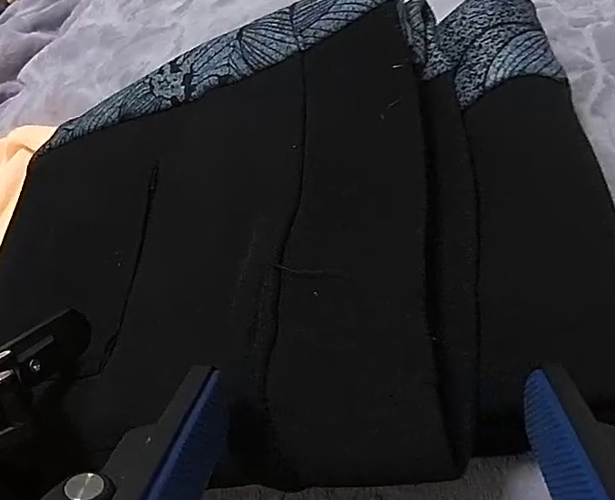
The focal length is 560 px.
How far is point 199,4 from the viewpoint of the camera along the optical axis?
446 mm

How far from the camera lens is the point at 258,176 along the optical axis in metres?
0.19

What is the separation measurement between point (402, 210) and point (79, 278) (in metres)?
0.15

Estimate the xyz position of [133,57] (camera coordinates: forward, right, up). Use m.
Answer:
(0.450, -0.155, 0.165)

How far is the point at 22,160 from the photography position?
465 millimetres

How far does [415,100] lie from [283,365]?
0.09 meters

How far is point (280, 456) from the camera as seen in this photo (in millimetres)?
132

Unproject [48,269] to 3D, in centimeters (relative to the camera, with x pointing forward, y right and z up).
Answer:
(24.1, -12.1, -1.0)

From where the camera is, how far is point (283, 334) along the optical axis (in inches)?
5.76

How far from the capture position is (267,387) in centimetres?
14.0

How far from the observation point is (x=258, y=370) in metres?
0.14

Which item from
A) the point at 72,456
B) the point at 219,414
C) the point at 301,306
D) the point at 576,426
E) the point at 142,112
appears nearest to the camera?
the point at 576,426

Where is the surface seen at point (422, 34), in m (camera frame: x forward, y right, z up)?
(0.193, 0.041, 0.080)

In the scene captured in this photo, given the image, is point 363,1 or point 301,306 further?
point 363,1

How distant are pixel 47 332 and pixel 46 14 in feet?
2.17

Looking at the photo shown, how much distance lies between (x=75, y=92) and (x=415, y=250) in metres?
0.43

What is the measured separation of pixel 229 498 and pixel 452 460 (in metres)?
0.10

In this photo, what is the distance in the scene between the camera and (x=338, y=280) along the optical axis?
148mm

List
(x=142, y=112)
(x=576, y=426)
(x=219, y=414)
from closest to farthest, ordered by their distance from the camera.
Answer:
(x=576, y=426) < (x=219, y=414) < (x=142, y=112)

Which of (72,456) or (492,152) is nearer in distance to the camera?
(492,152)

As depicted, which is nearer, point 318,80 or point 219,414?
point 219,414

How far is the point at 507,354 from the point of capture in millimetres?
133

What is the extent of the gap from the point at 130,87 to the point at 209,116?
71 mm
